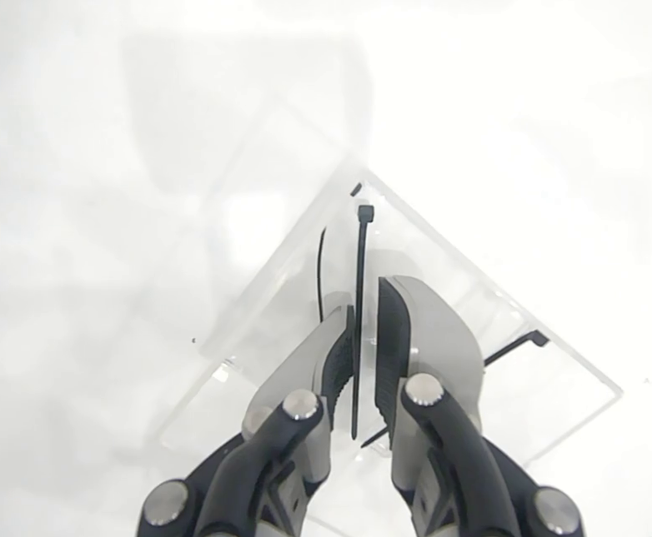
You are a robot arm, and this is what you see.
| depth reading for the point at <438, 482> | 6.6 centimeters |
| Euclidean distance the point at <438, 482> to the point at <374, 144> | 9.2 centimeters |
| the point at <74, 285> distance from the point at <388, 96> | 11.9 centimeters |
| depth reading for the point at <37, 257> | 13.2 centimeters |
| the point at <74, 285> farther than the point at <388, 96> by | 2.5 centimeters |
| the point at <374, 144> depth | 11.4 centimeters |
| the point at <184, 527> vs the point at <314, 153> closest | The point at <184, 527> |
